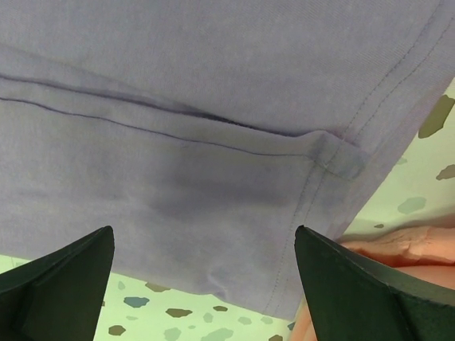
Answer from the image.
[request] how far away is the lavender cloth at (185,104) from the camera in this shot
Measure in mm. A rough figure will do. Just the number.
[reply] 146
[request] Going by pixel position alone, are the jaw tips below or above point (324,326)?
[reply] above
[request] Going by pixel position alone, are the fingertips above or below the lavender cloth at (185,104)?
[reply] below
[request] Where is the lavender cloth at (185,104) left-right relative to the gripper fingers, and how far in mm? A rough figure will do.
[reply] left: 9
